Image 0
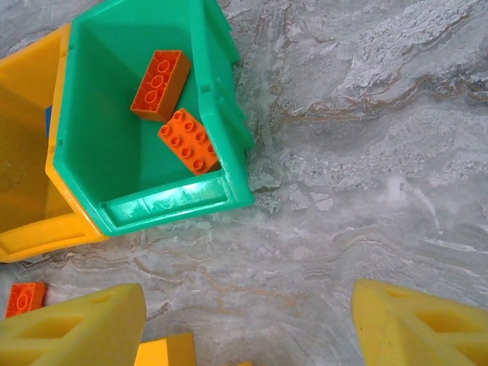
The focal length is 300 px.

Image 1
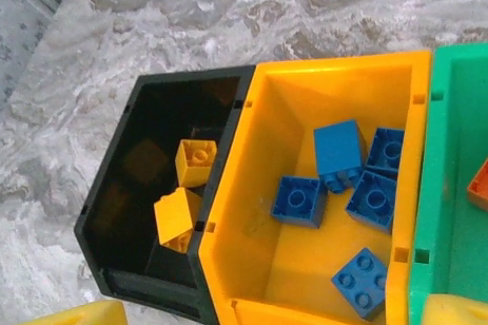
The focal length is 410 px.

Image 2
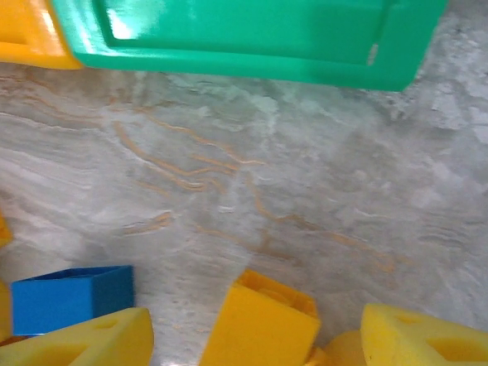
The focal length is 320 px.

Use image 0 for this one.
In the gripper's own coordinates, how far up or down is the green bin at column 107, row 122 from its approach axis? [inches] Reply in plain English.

Estimate: 0.5 in up.

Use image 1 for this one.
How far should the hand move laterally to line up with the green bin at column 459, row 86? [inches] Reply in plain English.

Roughly 4.5 in to the right.

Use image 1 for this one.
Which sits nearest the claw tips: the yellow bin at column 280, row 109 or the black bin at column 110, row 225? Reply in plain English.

The yellow bin — that one's closer.

